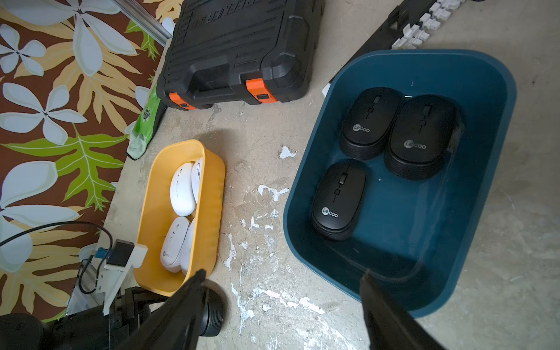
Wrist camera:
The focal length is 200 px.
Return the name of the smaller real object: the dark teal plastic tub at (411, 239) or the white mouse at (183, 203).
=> white mouse
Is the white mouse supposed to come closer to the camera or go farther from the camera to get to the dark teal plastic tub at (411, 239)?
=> closer
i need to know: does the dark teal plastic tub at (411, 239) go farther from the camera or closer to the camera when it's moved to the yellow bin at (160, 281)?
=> farther
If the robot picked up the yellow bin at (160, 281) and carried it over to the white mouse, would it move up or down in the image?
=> up
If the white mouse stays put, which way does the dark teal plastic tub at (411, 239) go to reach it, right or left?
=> left
